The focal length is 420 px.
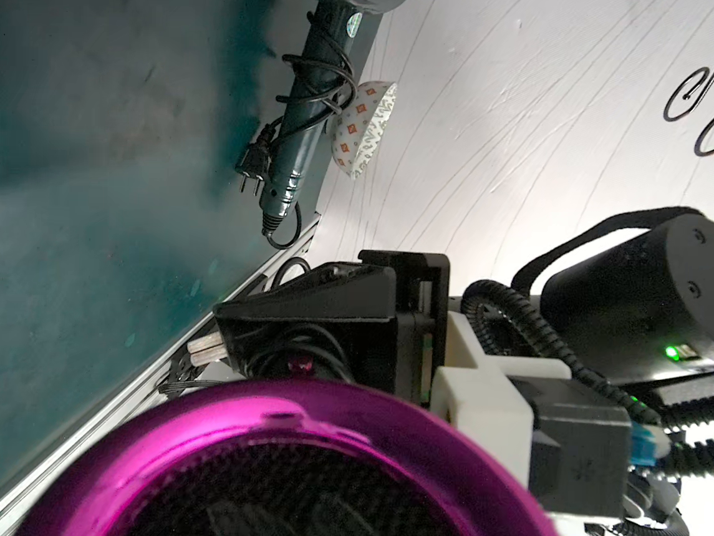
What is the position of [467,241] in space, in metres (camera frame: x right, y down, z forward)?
(0.163, -0.036, 0.693)

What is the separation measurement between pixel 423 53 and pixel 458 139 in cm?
12.0

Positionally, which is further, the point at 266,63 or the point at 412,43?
the point at 412,43

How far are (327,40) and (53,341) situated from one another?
10.18 inches

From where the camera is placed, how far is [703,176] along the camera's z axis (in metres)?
0.591

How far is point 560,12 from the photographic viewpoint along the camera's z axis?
56.3 centimetres

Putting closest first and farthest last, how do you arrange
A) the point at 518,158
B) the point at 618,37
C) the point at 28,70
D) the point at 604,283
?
the point at 28,70 → the point at 604,283 → the point at 618,37 → the point at 518,158

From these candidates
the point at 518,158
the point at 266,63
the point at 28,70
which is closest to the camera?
the point at 28,70

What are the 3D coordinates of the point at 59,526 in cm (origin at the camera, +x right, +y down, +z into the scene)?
(-4.4, 3.6, 5.4)

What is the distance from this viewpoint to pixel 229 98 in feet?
0.930

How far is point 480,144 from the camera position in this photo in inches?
25.10

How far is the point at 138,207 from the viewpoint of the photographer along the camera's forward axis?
237 millimetres

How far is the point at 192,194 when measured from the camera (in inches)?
11.38

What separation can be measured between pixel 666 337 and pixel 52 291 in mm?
277

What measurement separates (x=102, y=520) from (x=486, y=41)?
646 millimetres

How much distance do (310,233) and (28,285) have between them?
56.0 centimetres

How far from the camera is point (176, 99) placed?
230 millimetres

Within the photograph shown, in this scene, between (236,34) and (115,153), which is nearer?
(115,153)

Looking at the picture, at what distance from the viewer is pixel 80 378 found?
25.5cm

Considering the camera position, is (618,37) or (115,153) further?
(618,37)

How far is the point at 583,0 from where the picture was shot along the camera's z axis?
1.819 feet

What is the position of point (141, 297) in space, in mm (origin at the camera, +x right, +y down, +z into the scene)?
(-159, 20, 284)

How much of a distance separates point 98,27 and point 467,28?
52.8 centimetres
